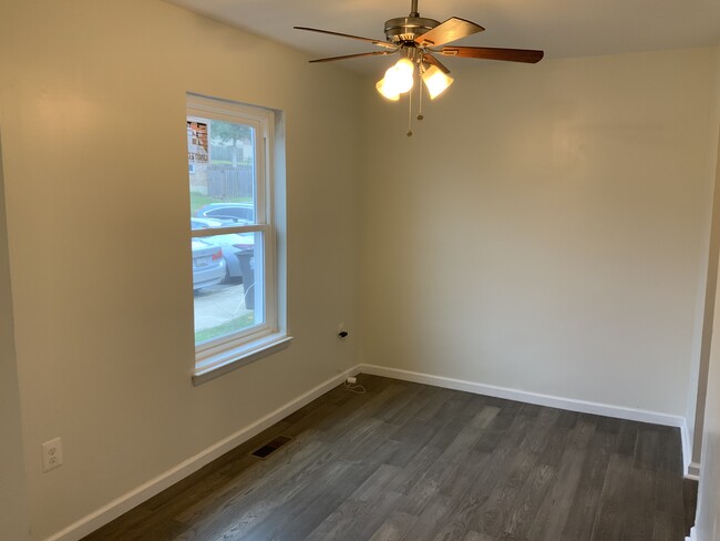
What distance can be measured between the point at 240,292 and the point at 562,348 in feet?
7.38

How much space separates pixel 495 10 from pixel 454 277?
6.66ft

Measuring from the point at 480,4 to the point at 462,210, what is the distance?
1.74 meters

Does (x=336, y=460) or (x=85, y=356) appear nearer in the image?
(x=85, y=356)

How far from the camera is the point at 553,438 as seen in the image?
3.55 metres

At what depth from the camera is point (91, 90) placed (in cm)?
239

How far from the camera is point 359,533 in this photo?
2566 millimetres

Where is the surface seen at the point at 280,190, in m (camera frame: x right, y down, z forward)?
(-0.51, -0.52, 3.66)

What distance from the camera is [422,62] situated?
2.33 m

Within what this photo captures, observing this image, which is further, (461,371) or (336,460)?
(461,371)

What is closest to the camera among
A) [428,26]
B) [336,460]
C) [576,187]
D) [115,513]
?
[428,26]

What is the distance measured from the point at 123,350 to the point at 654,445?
3077 millimetres

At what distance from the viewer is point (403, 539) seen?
252 cm

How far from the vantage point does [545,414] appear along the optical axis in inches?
155

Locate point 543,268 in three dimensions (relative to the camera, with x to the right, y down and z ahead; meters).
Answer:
(1.28, -0.01, 3.98)

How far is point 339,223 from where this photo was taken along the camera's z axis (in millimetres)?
4273

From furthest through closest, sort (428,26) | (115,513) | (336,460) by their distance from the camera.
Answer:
1. (336,460)
2. (115,513)
3. (428,26)

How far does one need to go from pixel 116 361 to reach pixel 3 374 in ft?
5.19

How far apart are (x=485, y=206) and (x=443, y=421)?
154 cm

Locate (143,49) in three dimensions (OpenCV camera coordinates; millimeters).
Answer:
(-993, -1013, 2605)

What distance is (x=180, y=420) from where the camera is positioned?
2973 millimetres

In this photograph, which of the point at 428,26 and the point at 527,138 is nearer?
the point at 428,26

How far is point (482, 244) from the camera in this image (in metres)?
4.15
